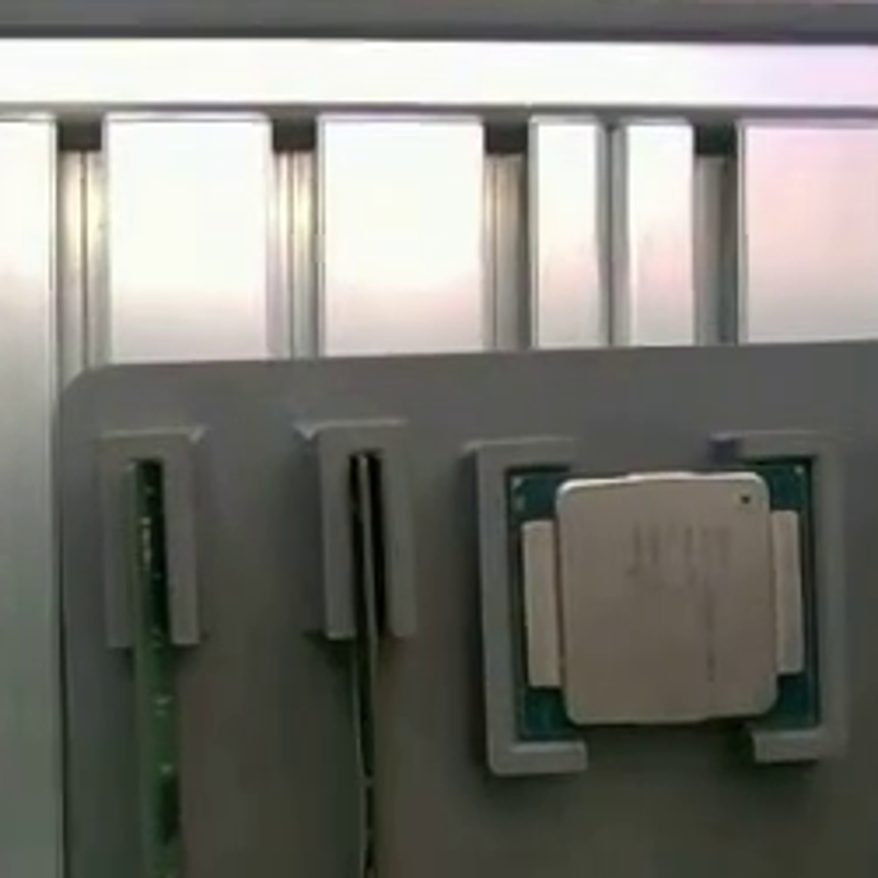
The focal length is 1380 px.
need width of the processor chip
I need it in inches. Digits only.
Answer: 1.5
